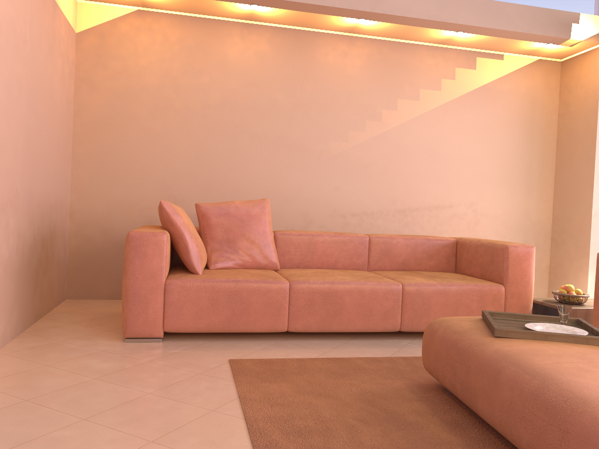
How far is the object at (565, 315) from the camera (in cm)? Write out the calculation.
Edges: (564, 304), (565, 324)
True size ~ 9.0 cm
Size in pixels = sqrt((565 - 564)**2 + (324 - 304)**2) = 20 px
Focal length ~ 520 px
Depth = focal length * true size / size in pixels = 520 * 9.0 / 20 = 234.0 cm
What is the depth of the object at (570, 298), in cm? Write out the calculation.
Edges: (552, 293), (589, 297)
True size ~ 26.2 cm
Size in pixels = sqrt((589 - 552)**2 + (297 - 293)**2) = 37 px
Depth = focal length * true size / size in pixels = 520 * 26.2 / 37 = 368.2 cm
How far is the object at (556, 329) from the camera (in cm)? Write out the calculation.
Edges: (525, 325), (586, 331)
True size ~ 26.1 cm
Size in pixels = sqrt((586 - 525)**2 + (331 - 325)**2) = 61 px
Depth = focal length * true size / size in pixels = 520 * 26.1 / 61 = 222.5 cm
